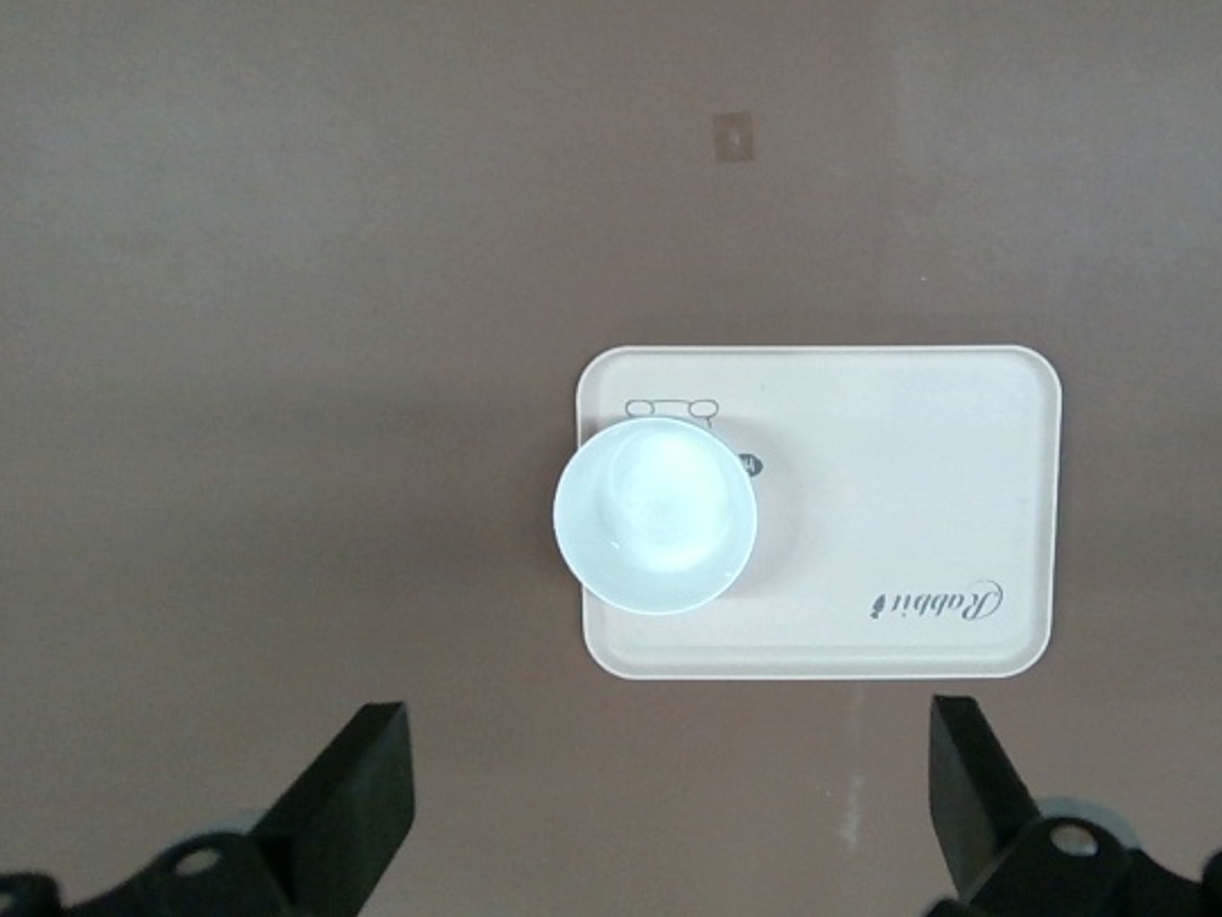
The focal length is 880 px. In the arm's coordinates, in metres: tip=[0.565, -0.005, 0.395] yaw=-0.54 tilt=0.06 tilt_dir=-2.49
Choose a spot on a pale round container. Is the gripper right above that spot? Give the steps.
Pale round container: at (656, 509)
Going straight down, the gripper lands at: (728, 392)
Gap right in the image ≈ -0.046 m
Gap up in the image ≈ -0.071 m
Image right, in the arm's axes = (cos(yaw), sin(yaw)) = (cos(-0.54), sin(-0.54)) = (0.858, -0.514)
Image up, in the arm's axes = (-sin(yaw), cos(yaw)) = (0.514, 0.858)
Move = gap right × image right + gap up × image up = -0.046 × (0.858, -0.514) + (-0.071) × (0.514, 0.858) = (-0.076, -0.037) m
New position = tip + move = (0.565, -0.005) + (-0.076, -0.037) = (0.489, -0.042) m
Distance to move = √((-0.076)² + (-0.037)²) = 0.085 m
Lined up (within 0.02 m)? 0.085 ≥ 0.02, so no
